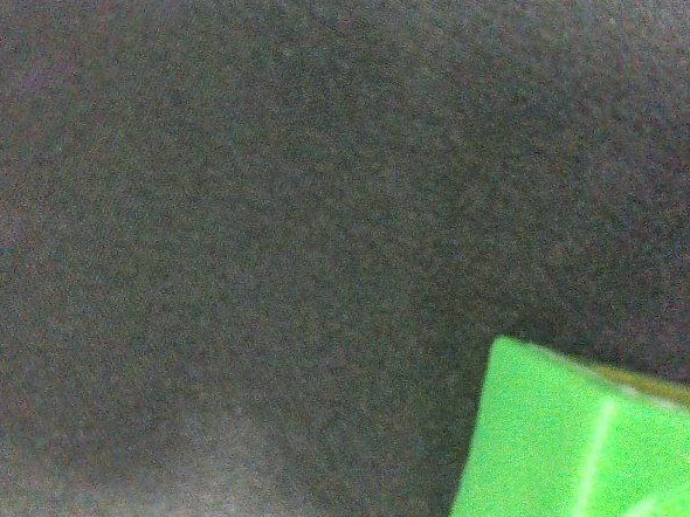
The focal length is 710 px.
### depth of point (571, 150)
Looks like 9.0 centimeters.

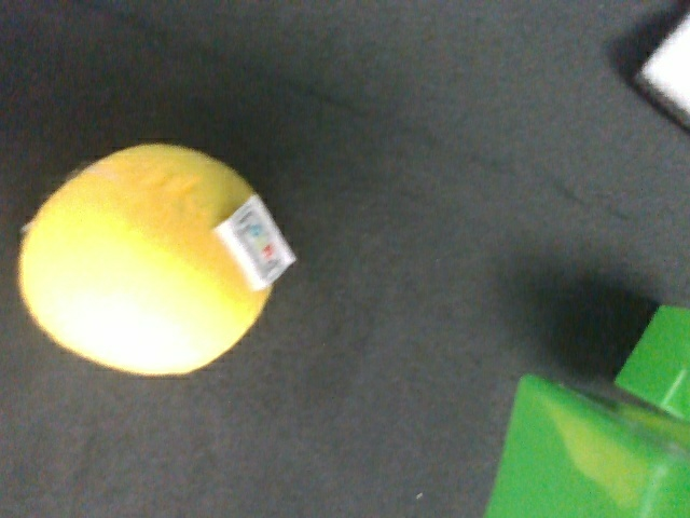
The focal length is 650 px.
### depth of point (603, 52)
Looks like 22.4 centimeters.

